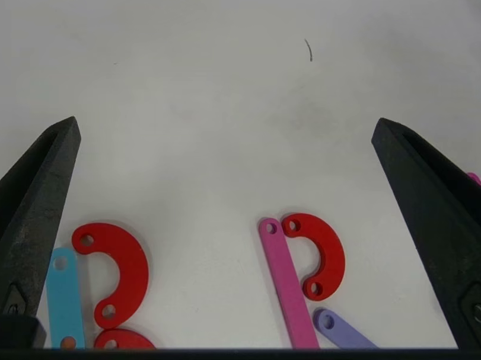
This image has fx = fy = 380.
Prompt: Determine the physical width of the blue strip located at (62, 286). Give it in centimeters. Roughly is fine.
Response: Close to 2 cm.

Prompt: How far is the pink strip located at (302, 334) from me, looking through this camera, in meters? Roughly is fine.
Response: It's about 0.28 m away.

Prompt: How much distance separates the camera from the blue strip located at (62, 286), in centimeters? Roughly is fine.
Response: Close to 25 cm.

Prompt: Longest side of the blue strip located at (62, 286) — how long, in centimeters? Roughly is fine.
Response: Maybe 6 cm.

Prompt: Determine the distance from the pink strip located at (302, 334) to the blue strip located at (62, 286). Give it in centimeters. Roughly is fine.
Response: 17 cm

